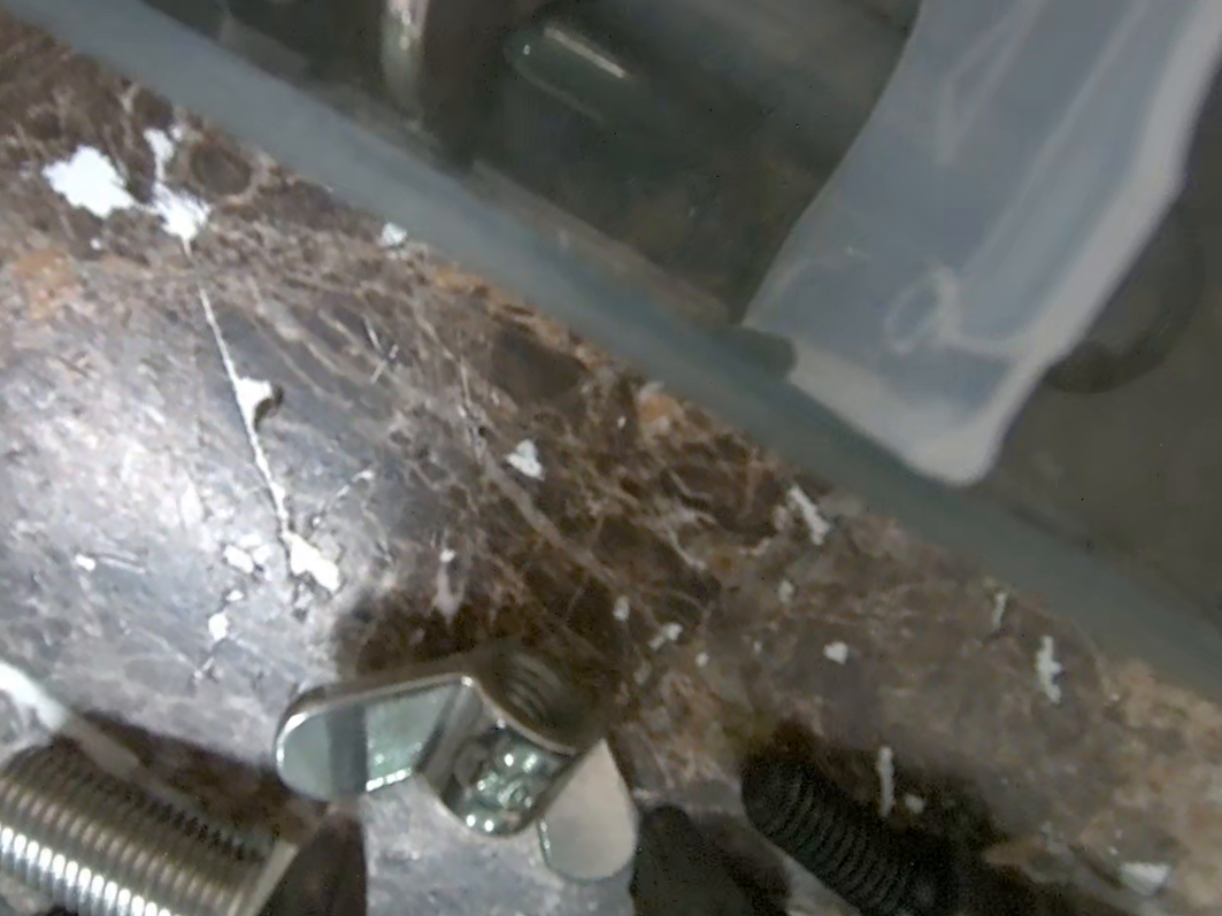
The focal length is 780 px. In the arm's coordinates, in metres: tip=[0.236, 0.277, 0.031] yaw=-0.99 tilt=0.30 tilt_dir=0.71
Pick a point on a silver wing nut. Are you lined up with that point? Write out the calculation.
Silver wing nut: pixel (450, 755)
Going straight down, the gripper lands at: (504, 829)
Gap right in the image ≈ -0.007 m
Gap up in the image ≈ 0.009 m
Image right, in the arm's axes = (cos(yaw), sin(yaw)) = (cos(-0.99), sin(-0.99)) = (0.549, -0.836)
Image up, in the arm's axes = (-sin(yaw), cos(yaw)) = (0.836, 0.549)
Move = gap right × image right + gap up × image up = -0.007 × (0.549, -0.836) + 0.009 × (0.836, 0.549) = (0.004, 0.011) m
Target = tip + move = (0.236, 0.277) + (0.004, 0.011) = (0.240, 0.288) m
Distance to move = √(0.004² + 0.011²) = 0.012 m
Lined up (within 0.02 m)? 0.012 < 0.02, so yes
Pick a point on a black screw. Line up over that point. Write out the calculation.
Black screw: pixel (851, 854)
Going straight down, the gripper lands at: (504, 829)
Gap right in the image ≈ 0.047 m
Gap up in the image ≈ -0.005 m
Image right, in the arm's axes = (cos(yaw), sin(yaw)) = (cos(-0.99), sin(-0.99)) = (0.549, -0.836)
Image up, in the arm's axes = (-sin(yaw), cos(yaw)) = (0.836, 0.549)
Move = gap right × image right + gap up × image up = 0.047 × (0.549, -0.836) + (-0.005) × (0.836, 0.549) = (0.022, -0.042) m
Target = tip + move = (0.236, 0.277) + (0.022, -0.042) = (0.258, 0.235) m
Distance to move = √(0.022² + (-0.042)²) = 0.047 m
Already lined up (within 0.02 m)? 0.047 ≥ 0.02, so no
